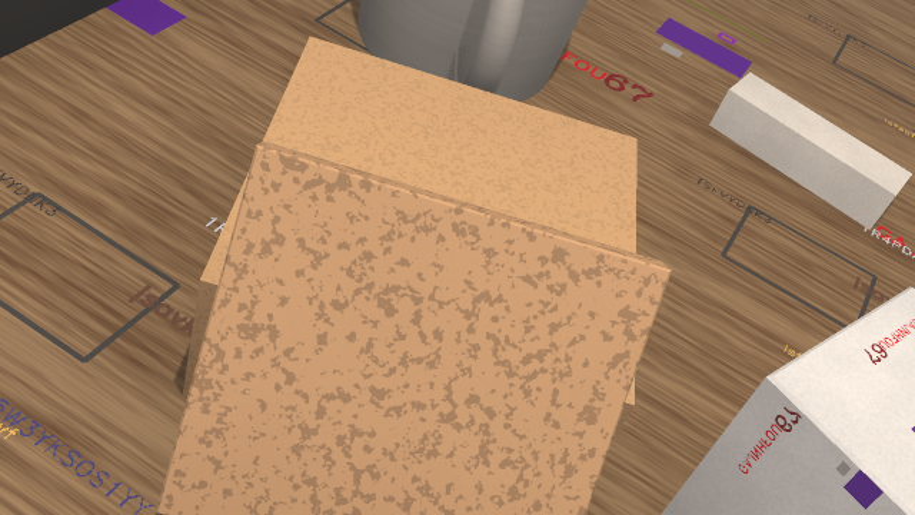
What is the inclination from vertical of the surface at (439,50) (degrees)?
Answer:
4
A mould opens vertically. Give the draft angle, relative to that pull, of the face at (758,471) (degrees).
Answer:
0
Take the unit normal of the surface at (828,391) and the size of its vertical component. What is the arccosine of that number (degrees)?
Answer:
0
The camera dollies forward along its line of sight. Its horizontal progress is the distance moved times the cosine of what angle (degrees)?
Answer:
43
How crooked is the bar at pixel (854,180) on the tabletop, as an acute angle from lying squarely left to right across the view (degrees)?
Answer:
38
